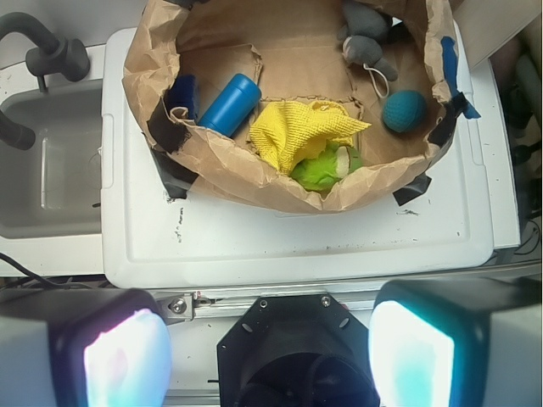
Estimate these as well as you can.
- the point at column 61, row 21 depth (from camera): 0.293 metres.
- distance from camera to the point at column 477, row 97: 0.300 metres.
- camera range to the point at column 157, row 141: 0.181 metres.
- the point at column 477, row 97 → the point at column 357, row 214 length: 0.201 metres.
- the point at column 357, row 214 depth value: 0.290 metres.
- the point at column 157, row 141–the point at column 384, row 275 distance: 0.249 metres.
- distance camera to the point at column 115, row 211: 0.297 metres.
- viewer distance to the point at column 384, row 275: 0.284 metres.
